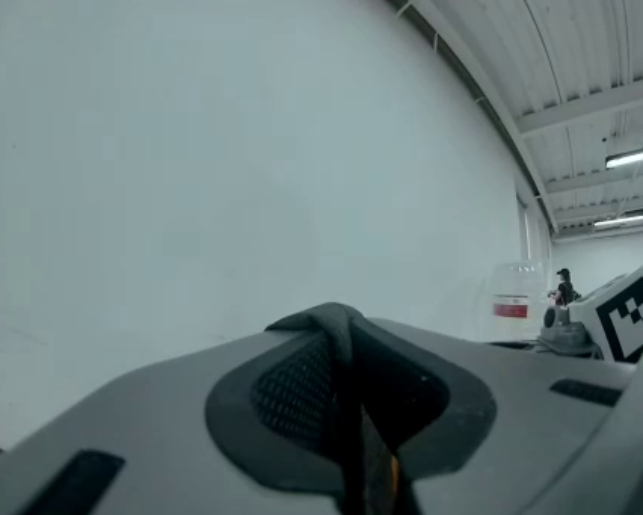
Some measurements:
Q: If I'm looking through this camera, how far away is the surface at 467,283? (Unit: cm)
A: about 105.2 centimetres
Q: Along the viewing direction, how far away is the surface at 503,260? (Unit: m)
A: about 1.477 metres
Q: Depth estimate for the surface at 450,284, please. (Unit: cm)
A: about 94.7 centimetres
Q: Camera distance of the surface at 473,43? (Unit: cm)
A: about 96.8 centimetres
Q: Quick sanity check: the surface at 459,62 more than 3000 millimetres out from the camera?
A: nope
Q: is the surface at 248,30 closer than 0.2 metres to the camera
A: nope
